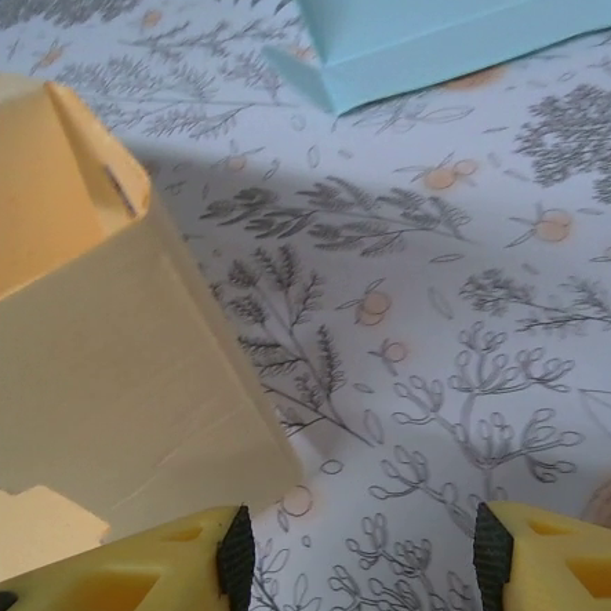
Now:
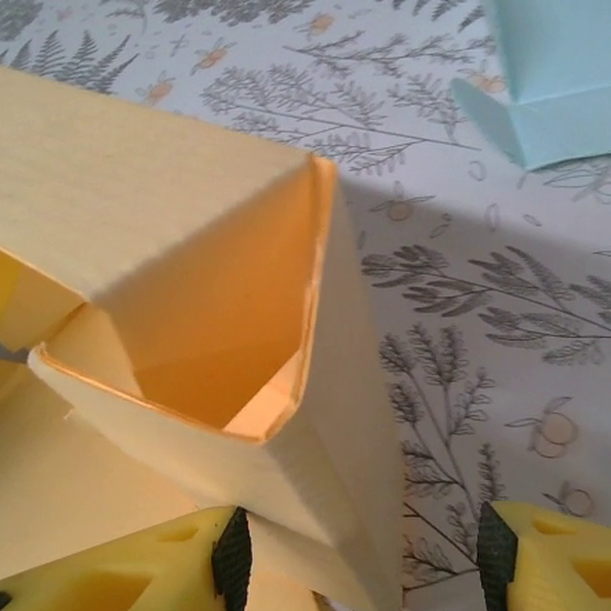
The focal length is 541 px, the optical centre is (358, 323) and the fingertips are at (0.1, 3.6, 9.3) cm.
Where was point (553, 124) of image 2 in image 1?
[355, 78]
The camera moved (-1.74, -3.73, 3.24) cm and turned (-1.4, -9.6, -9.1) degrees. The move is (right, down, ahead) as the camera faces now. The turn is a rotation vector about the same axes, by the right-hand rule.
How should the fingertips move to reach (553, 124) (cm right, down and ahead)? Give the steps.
Same point in image 1: (355, 78)
Lens distortion: small
Corrected for the turn = (355, 78) rotated by (1.4, 9.6, 9.1) degrees = (488, 67)
Parallax in x = 488 - 553 = -65 px
Pixels from centre = 488 - 358 = 130 px
Depth = (focal length × move right - pixels from centre × move ahead) / parallax = (541 × (-1.74) - 130 × 3.24) / (-65) = (-941.34 - 421.2) / (-65) = -1362.54 / (-65) = 21.0 cm
Right of the camera = (x - centre x) × depth / focal length = (553 - 358) × 21.0 / 541 = 7.6 cm
Down from the camera = (y - centre y) × depth / focal length = (124 - 323) × 21.0 / 541 = -7.7 cm
From the fingertips = (right, down, depth) - fingertips = (7.6, -7.7, 21.0) - (0.1, 3.6, 9.3) = (7.5, -11.3, 11.7) cm
Between the fingers? no
